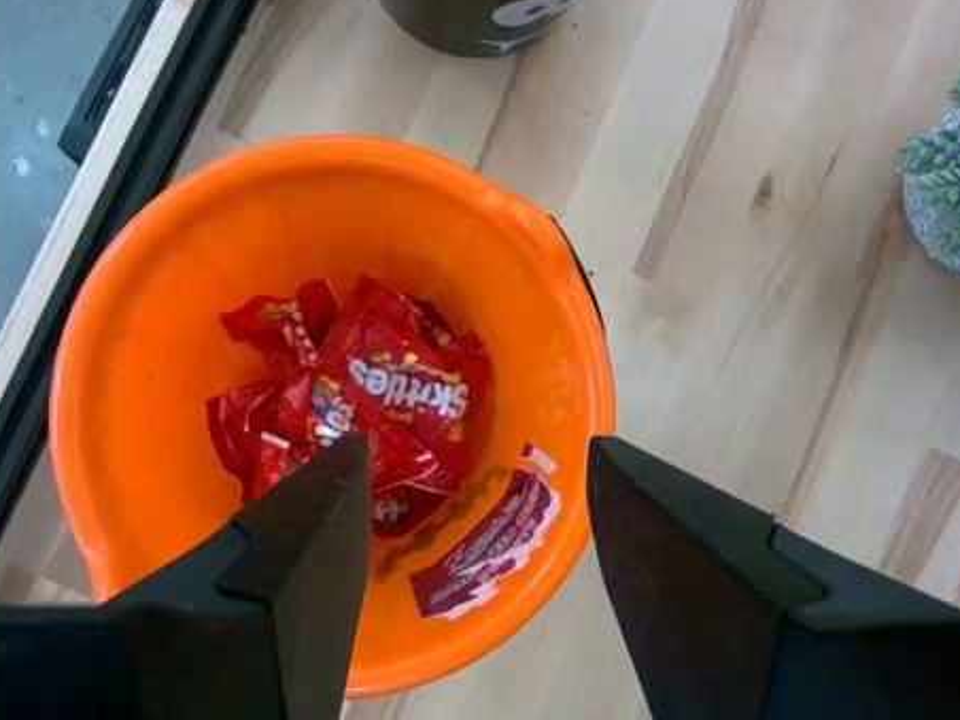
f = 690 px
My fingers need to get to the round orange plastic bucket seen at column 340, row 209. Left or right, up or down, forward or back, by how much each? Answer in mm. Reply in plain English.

38 mm left, 19 mm up and 138 mm forward from the fingertips.

